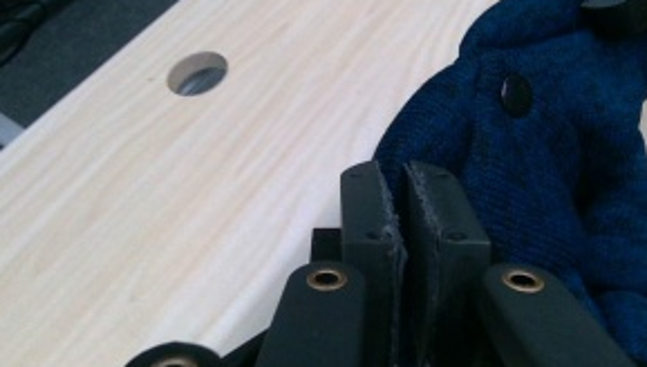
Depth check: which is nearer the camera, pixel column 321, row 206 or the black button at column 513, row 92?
The black button at column 513, row 92 is the nearer one.
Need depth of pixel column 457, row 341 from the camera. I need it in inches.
That's 3.1 in.
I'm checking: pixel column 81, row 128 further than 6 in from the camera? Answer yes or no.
yes
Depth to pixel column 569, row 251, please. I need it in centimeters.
Roughly 11.7 cm.
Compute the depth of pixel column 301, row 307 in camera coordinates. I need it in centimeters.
Approximately 6.5 cm.
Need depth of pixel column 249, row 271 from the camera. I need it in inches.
11.4 in.
